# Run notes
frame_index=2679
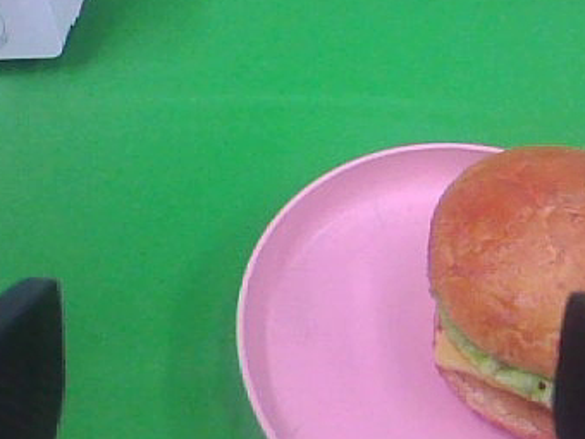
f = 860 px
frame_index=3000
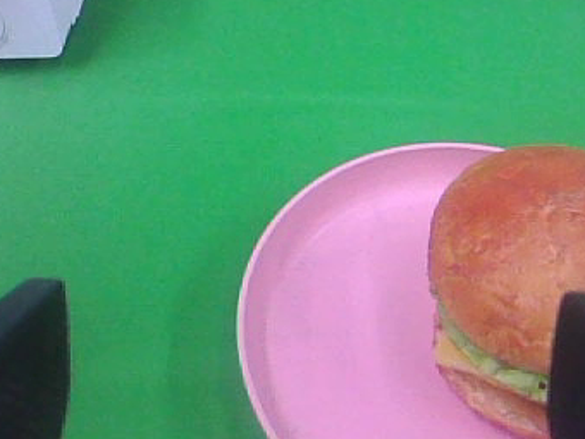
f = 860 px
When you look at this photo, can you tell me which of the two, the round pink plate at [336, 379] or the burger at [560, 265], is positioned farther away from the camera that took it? the round pink plate
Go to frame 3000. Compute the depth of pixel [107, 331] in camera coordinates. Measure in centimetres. around 42.1cm
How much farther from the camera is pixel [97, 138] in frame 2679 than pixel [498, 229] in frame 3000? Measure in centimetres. 17.1cm
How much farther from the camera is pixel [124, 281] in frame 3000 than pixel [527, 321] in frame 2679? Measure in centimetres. 11.5cm
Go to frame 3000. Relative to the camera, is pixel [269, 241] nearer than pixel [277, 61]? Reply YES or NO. YES
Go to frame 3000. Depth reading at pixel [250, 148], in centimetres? around 49.6cm
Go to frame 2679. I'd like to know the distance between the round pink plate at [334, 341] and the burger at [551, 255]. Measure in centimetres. around 11.8cm
